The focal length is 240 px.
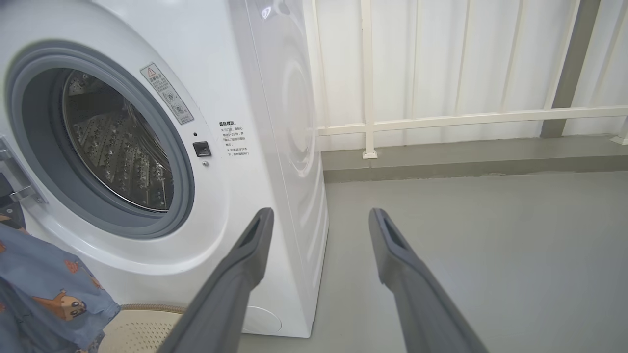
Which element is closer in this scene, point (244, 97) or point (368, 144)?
point (244, 97)

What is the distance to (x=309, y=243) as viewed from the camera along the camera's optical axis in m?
0.55

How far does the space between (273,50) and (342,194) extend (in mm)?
750

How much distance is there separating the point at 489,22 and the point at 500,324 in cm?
99.0

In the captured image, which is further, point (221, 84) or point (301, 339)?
point (301, 339)

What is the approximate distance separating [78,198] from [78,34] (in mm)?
315

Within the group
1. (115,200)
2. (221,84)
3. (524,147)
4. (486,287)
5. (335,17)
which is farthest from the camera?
(524,147)

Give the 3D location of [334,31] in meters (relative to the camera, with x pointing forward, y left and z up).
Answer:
(0.932, -0.074, 0.572)

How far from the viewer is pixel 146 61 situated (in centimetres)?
29.0

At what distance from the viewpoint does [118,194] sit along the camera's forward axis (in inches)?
20.05

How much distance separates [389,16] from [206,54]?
88.9 centimetres

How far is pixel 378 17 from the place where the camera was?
0.90 metres

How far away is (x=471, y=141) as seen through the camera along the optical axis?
3.737ft

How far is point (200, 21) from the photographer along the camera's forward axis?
9.64 inches

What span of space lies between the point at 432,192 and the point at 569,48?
732 mm

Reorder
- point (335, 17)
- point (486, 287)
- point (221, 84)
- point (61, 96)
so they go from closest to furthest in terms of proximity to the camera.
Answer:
point (221, 84) < point (61, 96) < point (486, 287) < point (335, 17)

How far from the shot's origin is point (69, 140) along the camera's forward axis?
448mm

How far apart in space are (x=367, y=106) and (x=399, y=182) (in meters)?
0.35

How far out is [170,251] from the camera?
45.4 centimetres

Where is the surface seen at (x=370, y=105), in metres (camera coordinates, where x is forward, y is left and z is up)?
(1.011, -0.229, 0.298)

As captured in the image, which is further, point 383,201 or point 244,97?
point 383,201

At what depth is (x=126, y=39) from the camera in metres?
0.28

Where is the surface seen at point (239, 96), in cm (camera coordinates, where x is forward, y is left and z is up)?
(27.8, 8.9, 9.3)
